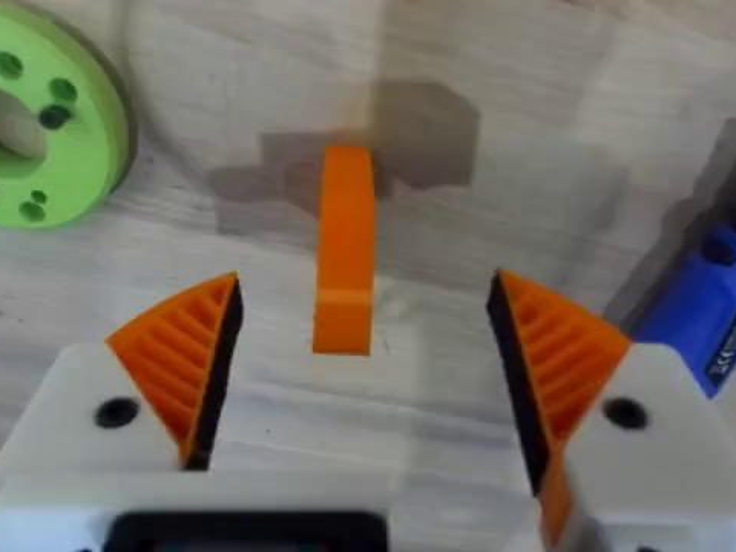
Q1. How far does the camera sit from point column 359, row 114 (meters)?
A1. About 0.231 m from the camera.

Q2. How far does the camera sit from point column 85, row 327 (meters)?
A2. About 0.292 m from the camera.

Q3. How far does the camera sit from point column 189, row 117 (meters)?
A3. About 0.229 m from the camera.

